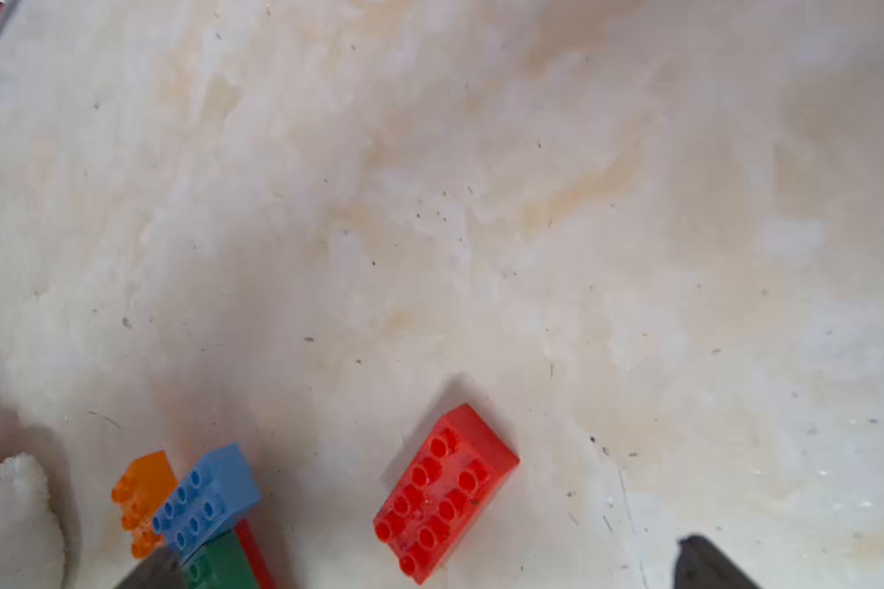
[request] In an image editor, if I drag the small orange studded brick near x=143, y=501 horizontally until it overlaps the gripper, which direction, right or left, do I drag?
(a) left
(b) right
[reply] b
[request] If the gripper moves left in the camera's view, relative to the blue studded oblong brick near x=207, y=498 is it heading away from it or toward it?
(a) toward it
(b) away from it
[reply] a
